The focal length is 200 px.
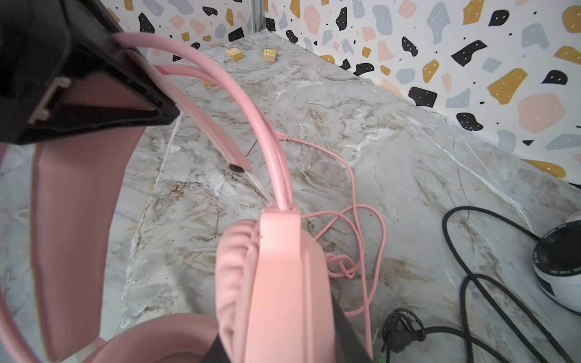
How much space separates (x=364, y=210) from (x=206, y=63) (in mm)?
258

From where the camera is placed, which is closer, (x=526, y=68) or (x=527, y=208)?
(x=527, y=208)

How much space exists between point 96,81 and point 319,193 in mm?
253

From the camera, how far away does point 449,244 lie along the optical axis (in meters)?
0.257

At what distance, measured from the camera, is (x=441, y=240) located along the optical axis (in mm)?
265

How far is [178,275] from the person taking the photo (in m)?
0.228

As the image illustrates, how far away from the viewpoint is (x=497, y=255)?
257mm

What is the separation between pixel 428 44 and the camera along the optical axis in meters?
0.398

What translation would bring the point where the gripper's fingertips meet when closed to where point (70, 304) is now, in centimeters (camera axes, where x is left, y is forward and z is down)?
(11.1, 1.2, 1.1)

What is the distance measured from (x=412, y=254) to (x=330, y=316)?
0.242 metres

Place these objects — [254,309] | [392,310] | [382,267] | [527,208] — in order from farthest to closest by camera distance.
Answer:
[527,208] > [382,267] > [392,310] > [254,309]

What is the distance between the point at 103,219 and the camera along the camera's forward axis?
0.405ft

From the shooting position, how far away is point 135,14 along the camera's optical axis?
459 millimetres

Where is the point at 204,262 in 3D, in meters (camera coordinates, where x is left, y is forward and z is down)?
(0.095, 0.237, 0.091)

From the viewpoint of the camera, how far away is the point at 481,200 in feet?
0.996

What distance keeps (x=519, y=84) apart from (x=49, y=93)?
0.561 metres

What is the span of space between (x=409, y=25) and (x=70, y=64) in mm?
522

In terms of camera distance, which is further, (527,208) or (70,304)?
(527,208)

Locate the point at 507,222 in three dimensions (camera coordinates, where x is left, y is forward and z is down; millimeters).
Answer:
(-308, 284, 56)

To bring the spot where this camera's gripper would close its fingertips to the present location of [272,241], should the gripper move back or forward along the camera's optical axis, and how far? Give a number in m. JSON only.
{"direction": "back", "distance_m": 0.018}

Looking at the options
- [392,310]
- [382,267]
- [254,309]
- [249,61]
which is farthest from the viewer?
[249,61]

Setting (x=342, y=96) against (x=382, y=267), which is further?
(x=342, y=96)

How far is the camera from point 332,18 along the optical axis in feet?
1.647

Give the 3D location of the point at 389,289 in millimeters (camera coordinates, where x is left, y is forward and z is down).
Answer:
(-117, 230, 116)

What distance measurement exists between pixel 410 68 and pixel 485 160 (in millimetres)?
226

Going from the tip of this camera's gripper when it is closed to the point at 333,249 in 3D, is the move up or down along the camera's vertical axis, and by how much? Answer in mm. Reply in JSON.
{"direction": "down", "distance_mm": 31}

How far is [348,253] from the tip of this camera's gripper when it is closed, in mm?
178
